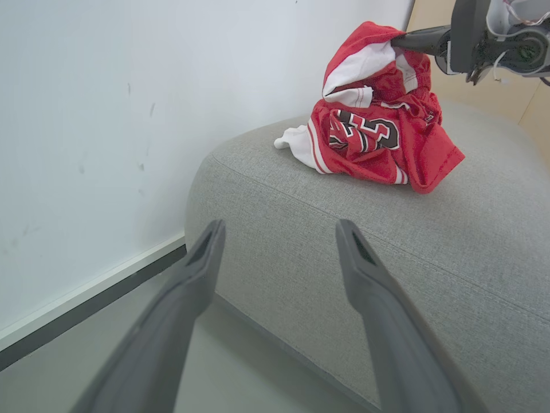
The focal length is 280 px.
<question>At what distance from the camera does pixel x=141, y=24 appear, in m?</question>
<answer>Somewhere near 0.388m.</answer>
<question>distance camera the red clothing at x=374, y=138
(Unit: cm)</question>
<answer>Estimated at 31.4cm.</answer>
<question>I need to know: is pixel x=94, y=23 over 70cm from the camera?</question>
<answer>No.</answer>
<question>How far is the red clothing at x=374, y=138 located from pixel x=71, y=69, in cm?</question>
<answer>About 37.8cm.</answer>
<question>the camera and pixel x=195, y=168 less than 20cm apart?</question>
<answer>No.</answer>
